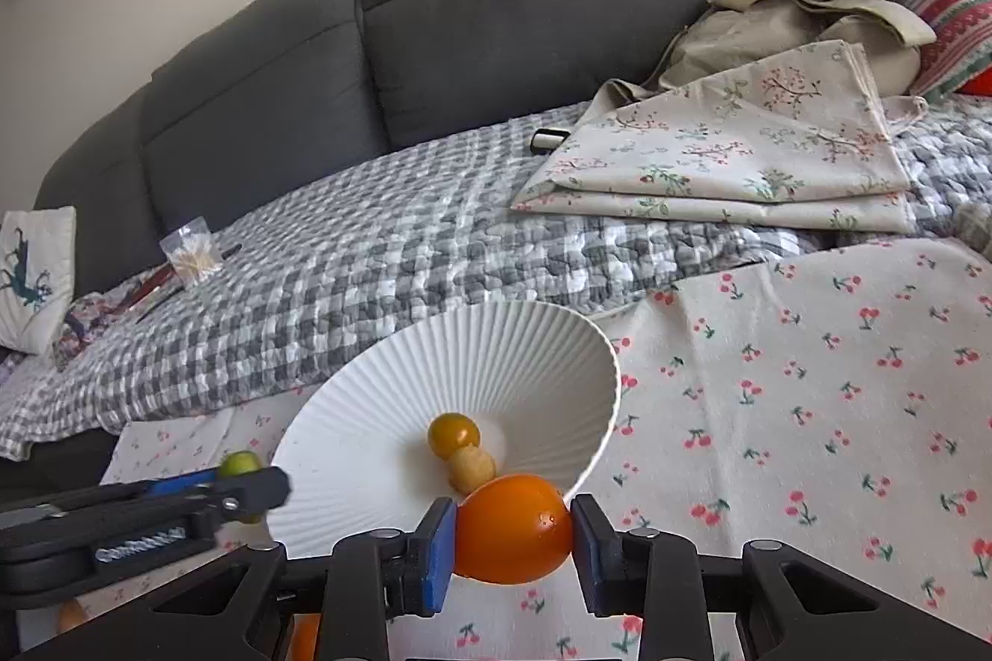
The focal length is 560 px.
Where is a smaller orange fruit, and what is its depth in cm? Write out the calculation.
Position in the image: (449, 433)
Edges: (428, 442), (475, 424)
Span in pixels = √((475 − 428)² + (442 − 424)²) = 50 px
Physical span ≈ 3.0 cm
Depth = focal length × physical span ÷ span in pixels = 560 × 3.0 ÷ 50 = 33.6 cm
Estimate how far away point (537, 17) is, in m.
0.70
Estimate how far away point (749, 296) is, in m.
0.33
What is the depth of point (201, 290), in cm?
61.4
